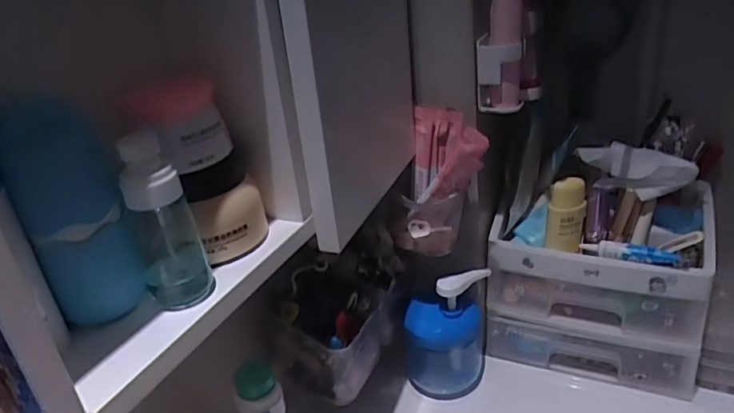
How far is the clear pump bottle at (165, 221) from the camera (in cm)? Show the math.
Opposite edges: (130, 134), (190, 307)
Physical size ≈ 11.2 cm
Apparent size = sqrt((190 - 130)^2 + (307 - 134)^2) = 183 px
Focal length ≈ 540 px
Distance = focal length * physical size / apparent size = 540 * 11.2 / 183 = 33.0 cm
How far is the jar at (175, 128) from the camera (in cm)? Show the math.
Opposite edges: (159, 79), (190, 173)
Physical size ≈ 6.8 cm
Apparent size = sqrt((190 - 159)^2 + (173 - 79)^2) = 99 px
Distance = focal length * physical size / apparent size = 540 * 6.8 / 99 = 37.1 cm
